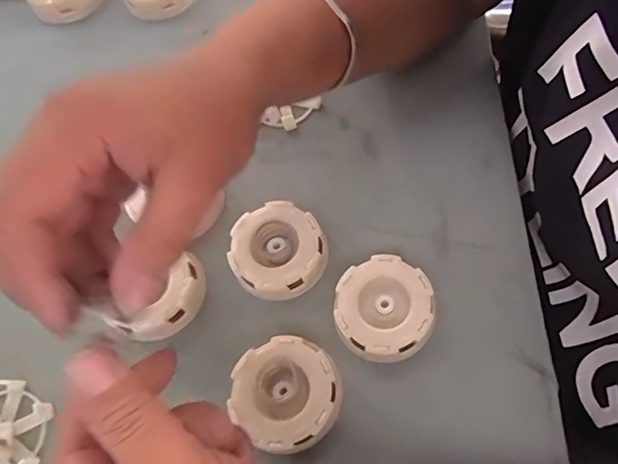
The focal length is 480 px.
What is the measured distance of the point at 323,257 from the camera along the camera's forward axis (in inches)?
12.60

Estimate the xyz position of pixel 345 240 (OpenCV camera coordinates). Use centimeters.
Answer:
(2.7, 0.6, 33.5)

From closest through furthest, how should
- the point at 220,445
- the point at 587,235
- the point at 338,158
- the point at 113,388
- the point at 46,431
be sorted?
the point at 113,388 → the point at 220,445 → the point at 587,235 → the point at 46,431 → the point at 338,158

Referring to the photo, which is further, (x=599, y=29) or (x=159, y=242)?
(x=599, y=29)

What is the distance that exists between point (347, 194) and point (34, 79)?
0.275 metres

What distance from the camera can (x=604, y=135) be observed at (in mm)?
248

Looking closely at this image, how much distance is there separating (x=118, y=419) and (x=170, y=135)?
0.353 ft

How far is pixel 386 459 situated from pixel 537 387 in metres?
0.099

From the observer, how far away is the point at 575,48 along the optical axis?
0.243 meters

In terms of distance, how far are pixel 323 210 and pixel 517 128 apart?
156 mm

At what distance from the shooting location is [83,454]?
0.206m

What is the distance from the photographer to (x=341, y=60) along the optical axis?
0.915ft

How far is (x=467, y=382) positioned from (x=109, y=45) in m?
0.391

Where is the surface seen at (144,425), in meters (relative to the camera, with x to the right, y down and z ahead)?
(-0.057, 0.069, 0.184)

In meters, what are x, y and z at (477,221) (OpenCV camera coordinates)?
(0.119, -0.007, 0.326)

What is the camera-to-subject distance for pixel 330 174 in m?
0.359

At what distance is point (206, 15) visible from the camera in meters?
0.434

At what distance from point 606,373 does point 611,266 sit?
0.087 meters

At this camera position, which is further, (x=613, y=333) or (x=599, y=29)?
(x=613, y=333)

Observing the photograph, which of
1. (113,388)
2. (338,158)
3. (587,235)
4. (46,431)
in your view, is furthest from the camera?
(338,158)

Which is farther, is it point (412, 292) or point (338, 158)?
point (338, 158)

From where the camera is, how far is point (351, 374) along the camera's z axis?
299mm

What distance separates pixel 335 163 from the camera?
361 millimetres
